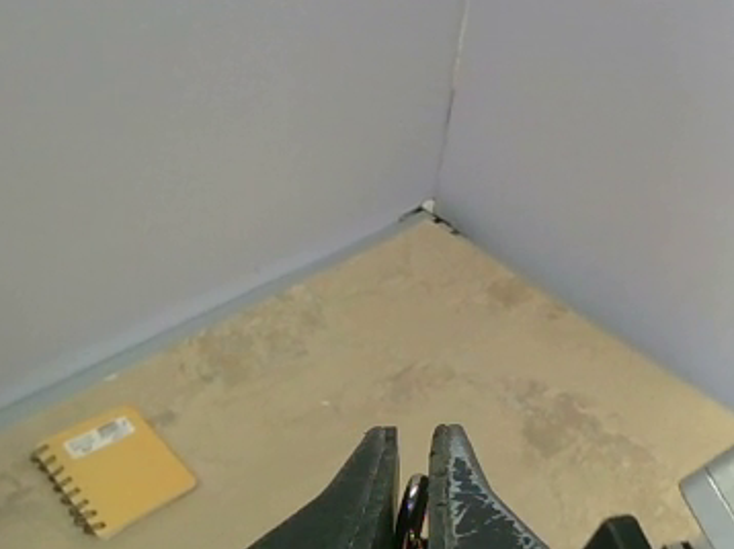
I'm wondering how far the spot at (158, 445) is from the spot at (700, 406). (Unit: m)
0.497 m.
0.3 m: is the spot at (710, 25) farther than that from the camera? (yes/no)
Yes.
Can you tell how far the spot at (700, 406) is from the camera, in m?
0.741 m.
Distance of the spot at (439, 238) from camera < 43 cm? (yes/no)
No.
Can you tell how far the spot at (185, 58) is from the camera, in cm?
65.6 cm.
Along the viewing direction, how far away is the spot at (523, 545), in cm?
8.6 cm.
